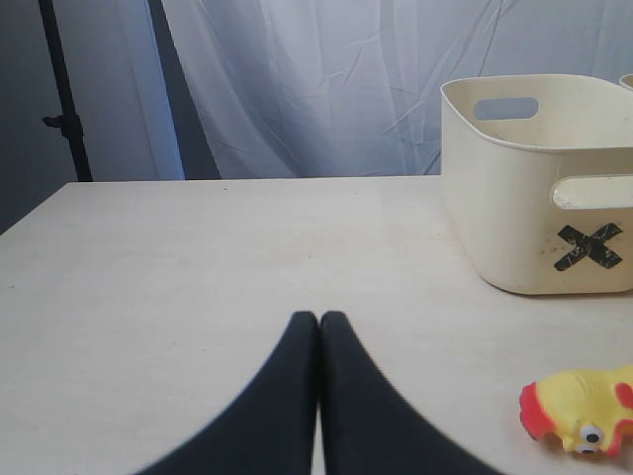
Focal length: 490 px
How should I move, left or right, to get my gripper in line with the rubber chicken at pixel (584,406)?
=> right
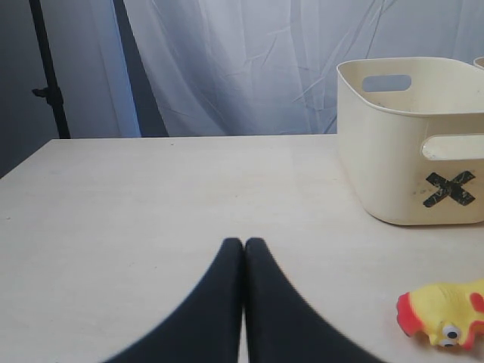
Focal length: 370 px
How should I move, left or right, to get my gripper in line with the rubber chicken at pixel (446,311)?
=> right
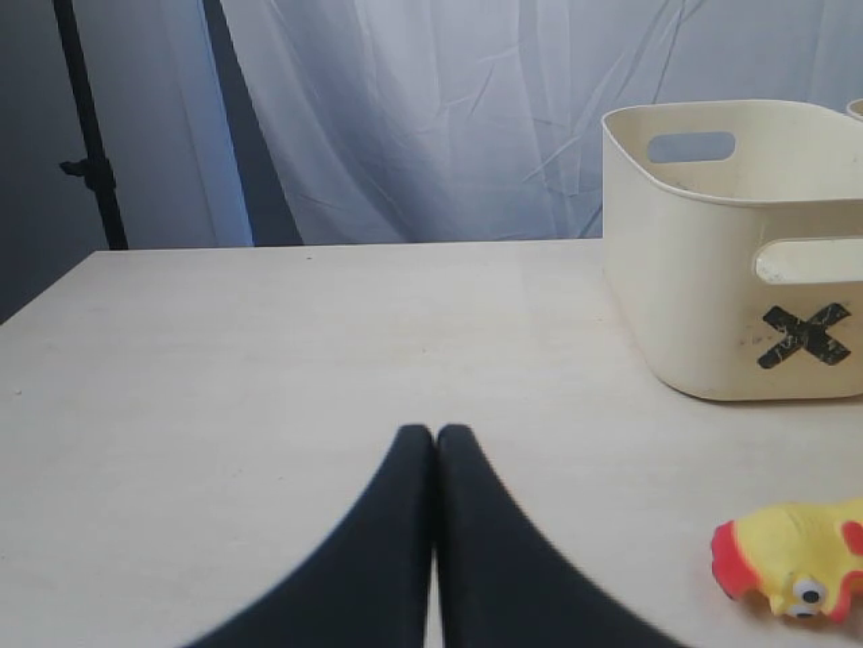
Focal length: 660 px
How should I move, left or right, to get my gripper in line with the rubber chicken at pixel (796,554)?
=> right
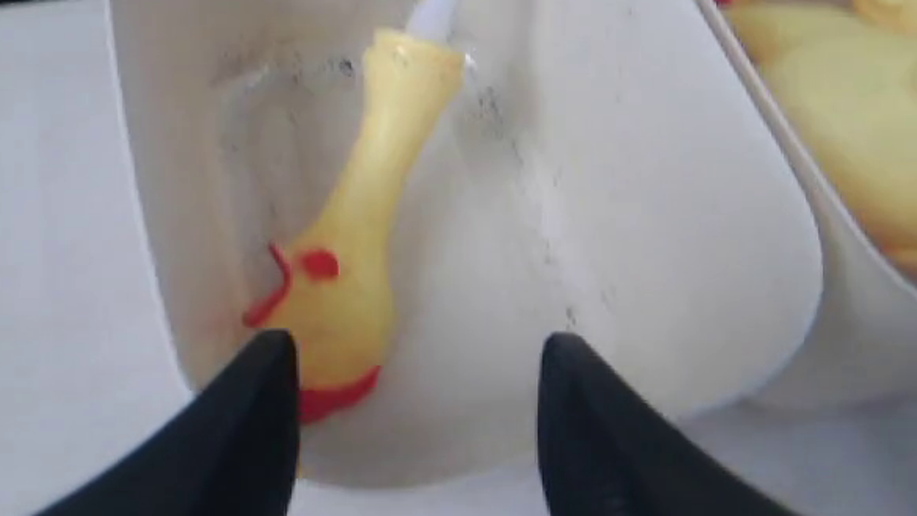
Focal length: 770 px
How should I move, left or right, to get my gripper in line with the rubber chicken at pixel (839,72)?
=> right
